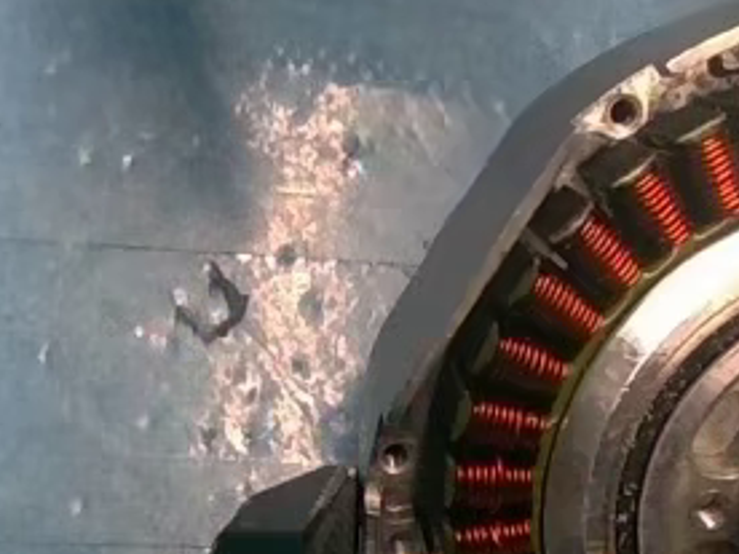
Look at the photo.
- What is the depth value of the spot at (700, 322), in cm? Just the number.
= 9.1
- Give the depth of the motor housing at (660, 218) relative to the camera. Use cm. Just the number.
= 9.2
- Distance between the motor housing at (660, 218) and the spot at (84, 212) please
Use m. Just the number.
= 0.074
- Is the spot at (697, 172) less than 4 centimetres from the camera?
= no
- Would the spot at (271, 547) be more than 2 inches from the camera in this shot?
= yes
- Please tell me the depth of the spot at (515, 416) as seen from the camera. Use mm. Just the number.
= 95
